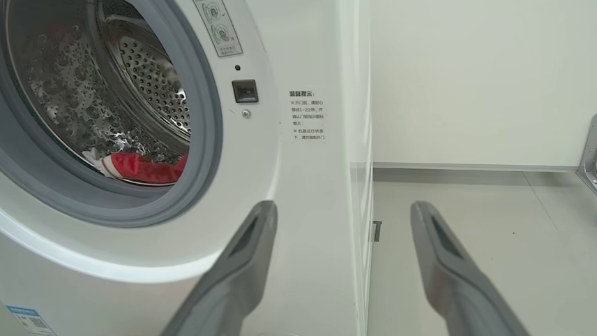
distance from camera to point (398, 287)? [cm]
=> 65.7 cm
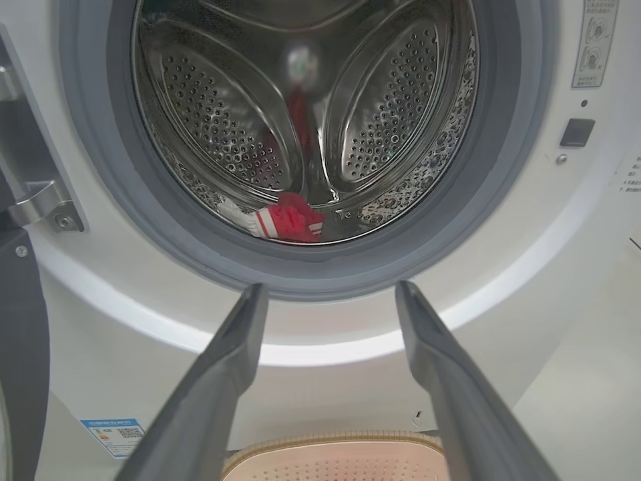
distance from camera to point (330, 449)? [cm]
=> 34.4 cm
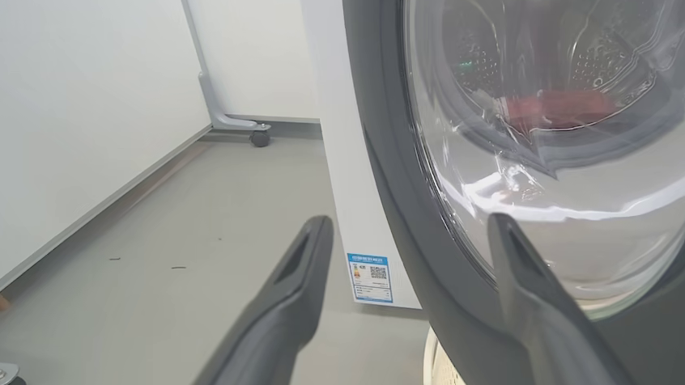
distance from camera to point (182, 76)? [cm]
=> 110.9 cm
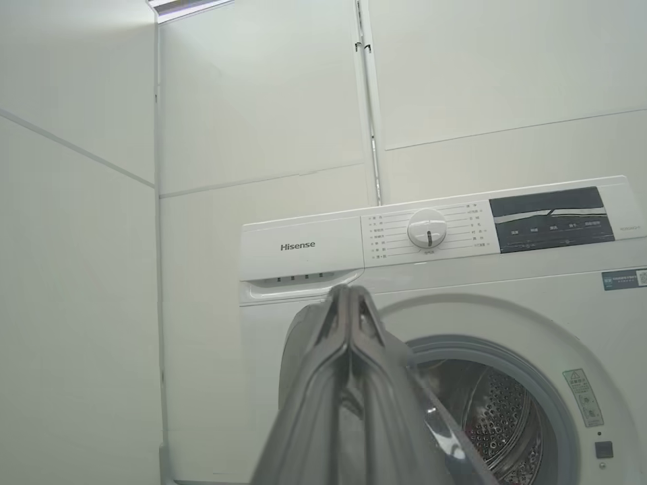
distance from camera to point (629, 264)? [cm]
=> 38.0 cm
